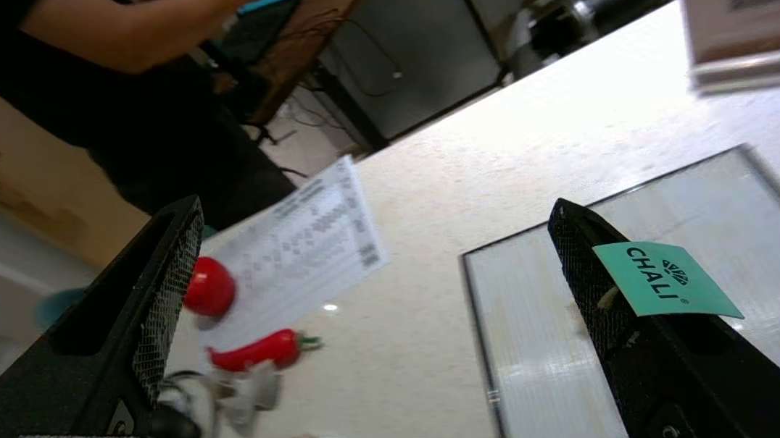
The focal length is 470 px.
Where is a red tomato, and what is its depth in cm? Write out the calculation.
Location: (210, 291)
Opposite edges: (203, 314), (220, 263)
Size in the image = sqrt((220 - 203)^2 + (314 - 263)^2) = 54 px
True size ≈ 6.9 cm
Distance from the camera = focal length * true size / size in the image = 470 * 6.9 / 54 = 60.1 cm
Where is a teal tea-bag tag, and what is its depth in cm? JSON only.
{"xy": [661, 279], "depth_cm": 9.0}
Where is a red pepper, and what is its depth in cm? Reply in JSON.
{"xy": [281, 347], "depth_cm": 49.6}
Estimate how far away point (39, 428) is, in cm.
6.3
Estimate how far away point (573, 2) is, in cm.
109.1
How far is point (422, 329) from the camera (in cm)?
43.1
